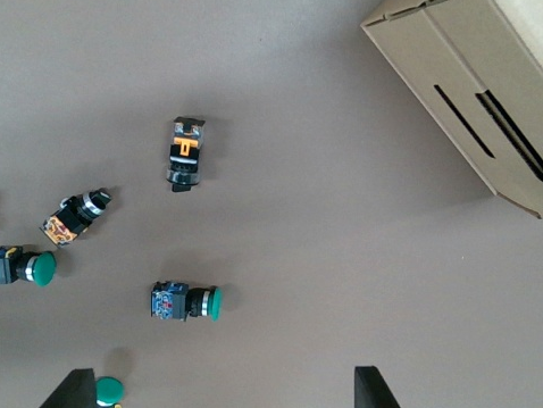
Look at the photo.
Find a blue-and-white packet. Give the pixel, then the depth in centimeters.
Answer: not in the image
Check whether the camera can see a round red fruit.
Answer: nope
